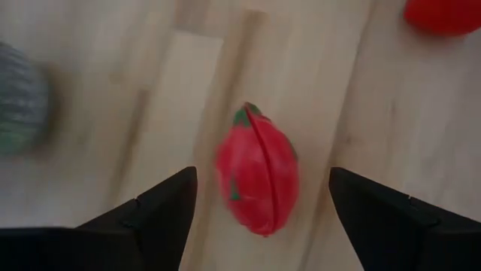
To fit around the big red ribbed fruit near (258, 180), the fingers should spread 6 centimeters.
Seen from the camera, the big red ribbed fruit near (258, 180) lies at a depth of 13 centimeters.
